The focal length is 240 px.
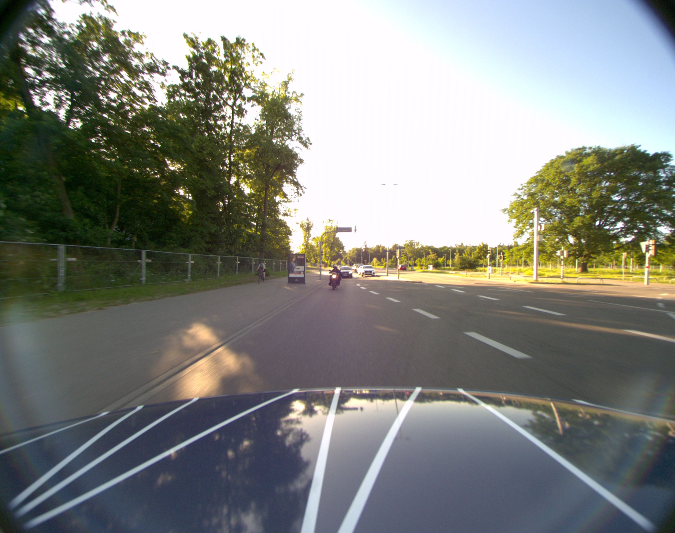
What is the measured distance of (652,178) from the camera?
99.8 feet

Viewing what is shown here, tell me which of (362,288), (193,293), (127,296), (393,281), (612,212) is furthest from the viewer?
(612,212)

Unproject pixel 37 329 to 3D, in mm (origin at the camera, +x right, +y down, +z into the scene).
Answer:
(-7073, 1419, 5558)

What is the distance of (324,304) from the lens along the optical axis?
33.3 feet

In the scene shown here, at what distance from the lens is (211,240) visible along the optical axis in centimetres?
2171

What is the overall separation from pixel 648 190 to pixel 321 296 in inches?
1832

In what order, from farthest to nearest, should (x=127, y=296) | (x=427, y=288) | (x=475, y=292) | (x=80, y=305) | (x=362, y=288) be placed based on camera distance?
(x=362, y=288)
(x=427, y=288)
(x=475, y=292)
(x=127, y=296)
(x=80, y=305)

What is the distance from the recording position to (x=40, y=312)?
697 centimetres

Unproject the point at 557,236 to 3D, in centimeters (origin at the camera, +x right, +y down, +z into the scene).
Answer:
(3145, -466, 3404)

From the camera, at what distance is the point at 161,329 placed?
5888 mm

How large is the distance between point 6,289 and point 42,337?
17.7 ft

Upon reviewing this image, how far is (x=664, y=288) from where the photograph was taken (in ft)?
52.9

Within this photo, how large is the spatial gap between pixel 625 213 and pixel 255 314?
4799 cm

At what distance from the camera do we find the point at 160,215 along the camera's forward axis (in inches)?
750

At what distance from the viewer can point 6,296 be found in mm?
7637

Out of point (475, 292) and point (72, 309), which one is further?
point (475, 292)

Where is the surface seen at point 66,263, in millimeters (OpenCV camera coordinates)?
(-11188, -246, 9737)

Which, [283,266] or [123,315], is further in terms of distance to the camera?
[283,266]

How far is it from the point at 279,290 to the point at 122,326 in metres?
8.71

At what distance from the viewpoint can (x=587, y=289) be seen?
14330 millimetres

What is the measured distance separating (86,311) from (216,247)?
15.0 meters

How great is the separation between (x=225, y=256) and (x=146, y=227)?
6214 millimetres

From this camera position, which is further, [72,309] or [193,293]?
[193,293]
